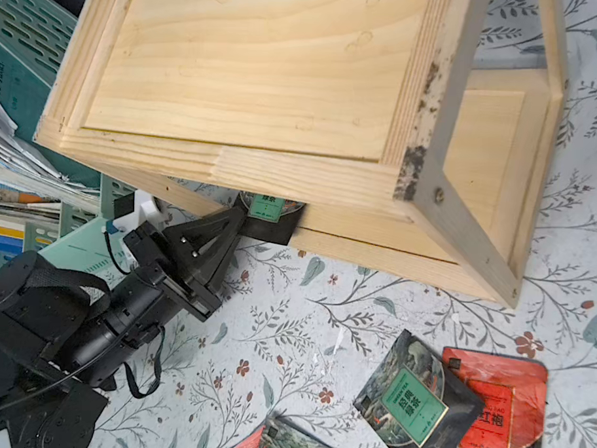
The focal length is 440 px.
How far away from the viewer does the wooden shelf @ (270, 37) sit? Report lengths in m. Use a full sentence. In this image, the depth of the wooden shelf @ (270, 37) is roughly 0.251 meters.
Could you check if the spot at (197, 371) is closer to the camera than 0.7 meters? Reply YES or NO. YES.
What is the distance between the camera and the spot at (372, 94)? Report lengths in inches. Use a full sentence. In camera coordinates, the spot at (372, 94) has a depth of 7.7 inches.
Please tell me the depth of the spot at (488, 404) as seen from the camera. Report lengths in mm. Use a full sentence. In camera coordinates, the spot at (488, 404) has a depth of 315 millimeters.
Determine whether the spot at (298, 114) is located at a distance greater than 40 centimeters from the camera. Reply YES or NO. NO.
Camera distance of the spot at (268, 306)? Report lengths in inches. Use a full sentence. Along the camera's viewing axis, the spot at (268, 306) is 18.6 inches out.
